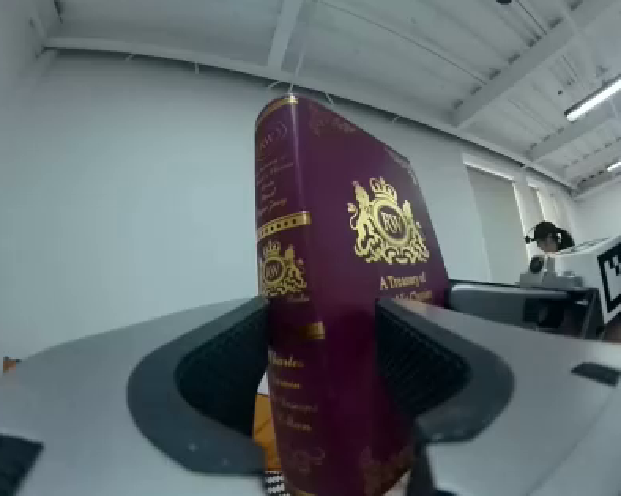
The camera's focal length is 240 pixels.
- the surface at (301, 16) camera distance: 1.08 m
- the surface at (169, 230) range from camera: 1.20 m
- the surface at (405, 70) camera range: 1.50 m
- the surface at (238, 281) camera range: 1.29 m
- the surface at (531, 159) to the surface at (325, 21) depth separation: 1.47 m
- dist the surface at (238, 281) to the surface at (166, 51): 1.61 m
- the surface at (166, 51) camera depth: 1.12 m
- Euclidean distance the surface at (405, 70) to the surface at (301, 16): 0.97 m
